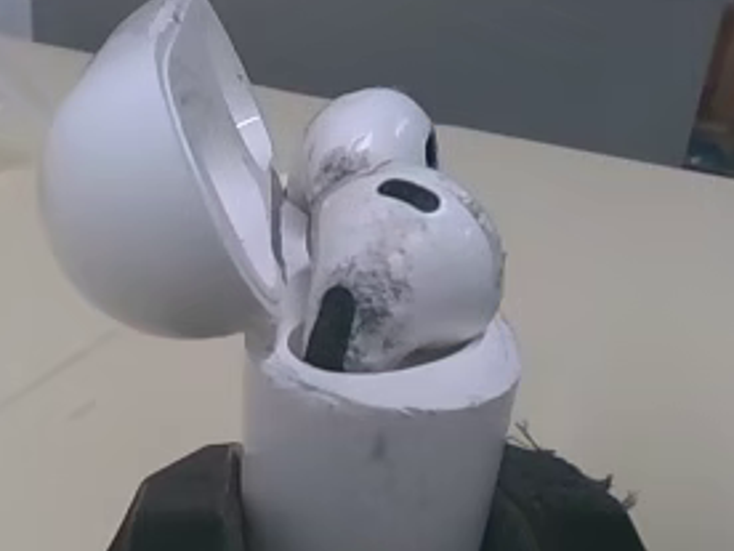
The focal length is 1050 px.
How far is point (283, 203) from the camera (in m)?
0.079
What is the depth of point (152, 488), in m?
0.085
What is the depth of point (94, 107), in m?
0.068
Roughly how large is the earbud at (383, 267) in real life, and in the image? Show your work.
Physical size ~ 1.4 cm
Edges: (312, 263), (501, 276)
Apparent size = sqrt((501 - 312)**2 + (276 - 263)**2) = 189 px
